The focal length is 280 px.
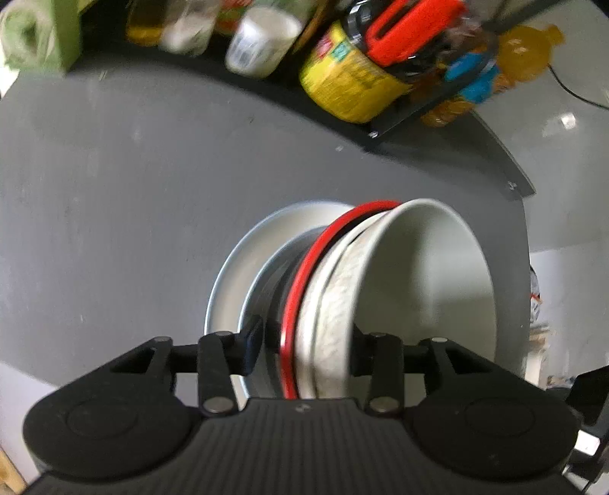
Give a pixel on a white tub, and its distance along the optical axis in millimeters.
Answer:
(263,42), 190 millimeters

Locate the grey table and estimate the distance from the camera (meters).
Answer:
(114, 190), 0.173 meters

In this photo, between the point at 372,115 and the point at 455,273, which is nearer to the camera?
the point at 455,273

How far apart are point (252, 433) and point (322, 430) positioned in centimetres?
1.5

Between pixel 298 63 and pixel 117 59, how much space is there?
184mm

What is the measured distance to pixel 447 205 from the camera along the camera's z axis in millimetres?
365

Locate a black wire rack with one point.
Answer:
[400,118]

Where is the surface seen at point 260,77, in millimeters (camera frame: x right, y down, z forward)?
(-40, -168, 236)

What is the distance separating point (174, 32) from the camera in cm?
17.2

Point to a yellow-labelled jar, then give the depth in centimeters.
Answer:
(350, 88), 21.6 centimeters

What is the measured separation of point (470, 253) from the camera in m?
0.154

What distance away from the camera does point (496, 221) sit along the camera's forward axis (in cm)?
45.1

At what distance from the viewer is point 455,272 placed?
0.543 ft

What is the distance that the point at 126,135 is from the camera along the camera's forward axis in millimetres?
181

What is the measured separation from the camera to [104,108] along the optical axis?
0.172 m

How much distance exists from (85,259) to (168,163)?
9.7 cm

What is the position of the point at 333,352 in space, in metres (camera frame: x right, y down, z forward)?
(0.010, 0.034, 0.087)

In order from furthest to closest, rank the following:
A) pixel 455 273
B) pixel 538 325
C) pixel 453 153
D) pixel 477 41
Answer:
1. pixel 538 325
2. pixel 453 153
3. pixel 477 41
4. pixel 455 273

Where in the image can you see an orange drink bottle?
[529,50]

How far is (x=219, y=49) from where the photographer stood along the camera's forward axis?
0.733ft

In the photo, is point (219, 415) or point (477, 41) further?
point (477, 41)

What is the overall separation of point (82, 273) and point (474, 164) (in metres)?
0.586
